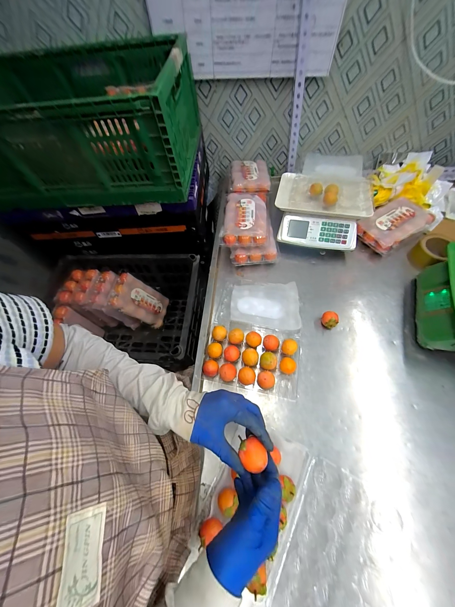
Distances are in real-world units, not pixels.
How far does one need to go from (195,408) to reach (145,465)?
85 millimetres

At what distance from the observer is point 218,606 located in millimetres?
221

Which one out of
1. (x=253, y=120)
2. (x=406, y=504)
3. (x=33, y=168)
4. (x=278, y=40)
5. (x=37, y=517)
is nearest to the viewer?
(x=37, y=517)

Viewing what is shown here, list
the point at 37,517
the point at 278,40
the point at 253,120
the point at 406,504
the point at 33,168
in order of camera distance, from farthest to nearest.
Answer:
the point at 253,120 → the point at 278,40 → the point at 33,168 → the point at 406,504 → the point at 37,517

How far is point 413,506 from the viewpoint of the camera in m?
0.40

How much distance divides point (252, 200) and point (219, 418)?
65.3 cm

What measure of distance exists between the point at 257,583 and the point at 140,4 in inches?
48.79

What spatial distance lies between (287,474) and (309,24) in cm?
109.4

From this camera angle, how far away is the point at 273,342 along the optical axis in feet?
1.75

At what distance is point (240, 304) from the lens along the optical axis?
2.075 ft

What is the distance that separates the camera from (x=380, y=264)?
26.95 inches

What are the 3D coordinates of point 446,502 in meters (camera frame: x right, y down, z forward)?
(0.396, 0.359, 0.395)

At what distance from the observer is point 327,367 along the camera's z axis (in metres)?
0.53

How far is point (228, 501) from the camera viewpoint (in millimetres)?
391

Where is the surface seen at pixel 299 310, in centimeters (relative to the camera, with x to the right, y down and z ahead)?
(19.4, 1.8, 59.1)

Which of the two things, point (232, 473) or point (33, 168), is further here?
point (33, 168)

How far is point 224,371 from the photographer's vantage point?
0.50 m

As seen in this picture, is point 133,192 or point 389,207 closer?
point 133,192

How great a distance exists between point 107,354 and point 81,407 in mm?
150

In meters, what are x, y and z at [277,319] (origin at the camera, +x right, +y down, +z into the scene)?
(0.136, 0.044, 0.595)

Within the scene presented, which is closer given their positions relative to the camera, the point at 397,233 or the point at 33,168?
the point at 33,168

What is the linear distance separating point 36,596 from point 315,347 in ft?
1.81

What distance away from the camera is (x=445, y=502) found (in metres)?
0.40
